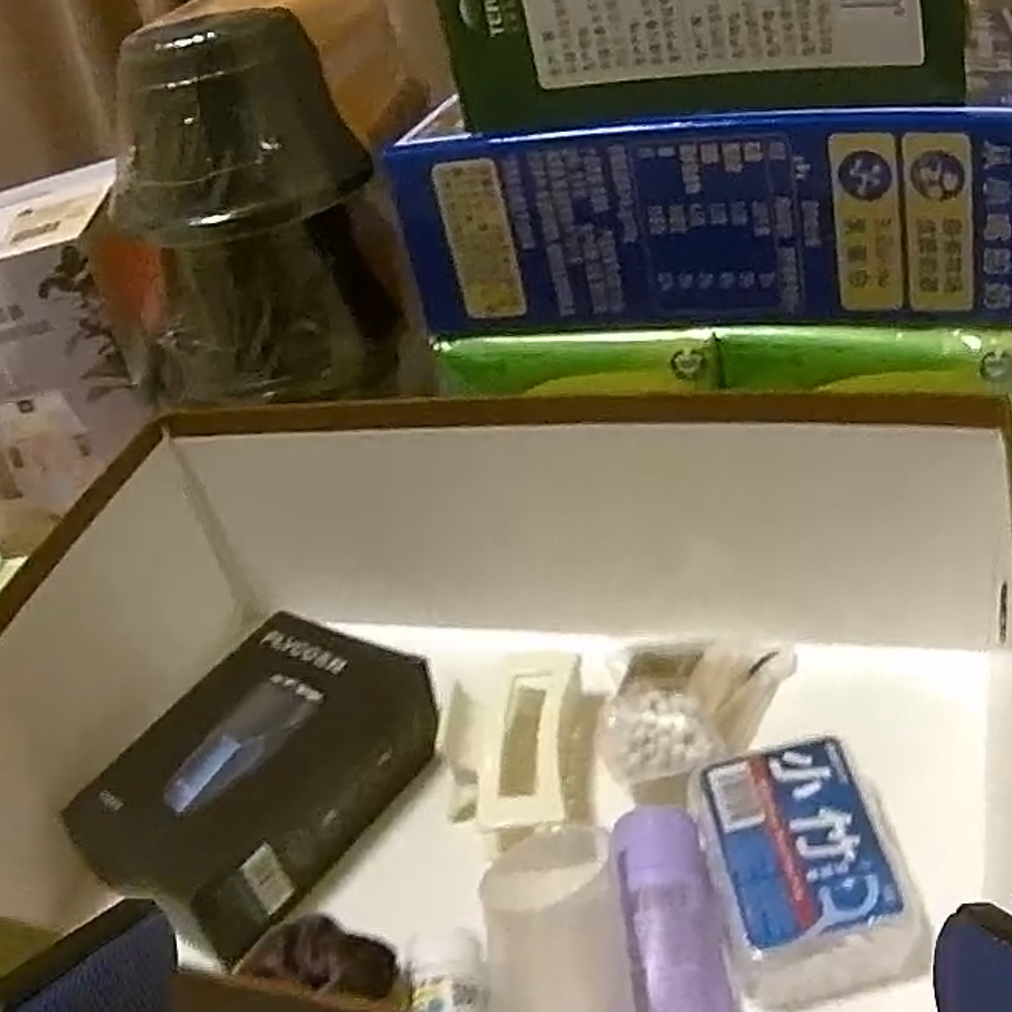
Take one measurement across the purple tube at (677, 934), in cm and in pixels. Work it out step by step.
True size ≈ 3.1 cm
Endpoints: (628, 943), (726, 926)
Apparent size = √((726 - 628)² + (943 - 926)²) = 99 px
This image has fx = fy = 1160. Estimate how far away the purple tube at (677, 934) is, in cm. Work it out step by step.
Depth = focal length · true size / apparent size = 1160 · 3.1 / 99 = 36.3 cm
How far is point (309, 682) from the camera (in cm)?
43.2
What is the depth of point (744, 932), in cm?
33.4
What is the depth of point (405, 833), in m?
0.43
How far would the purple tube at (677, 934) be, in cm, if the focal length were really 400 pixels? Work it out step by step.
Depth = focal length · true size / apparent size = 400 · 3.1 / 99 = 12.5 cm
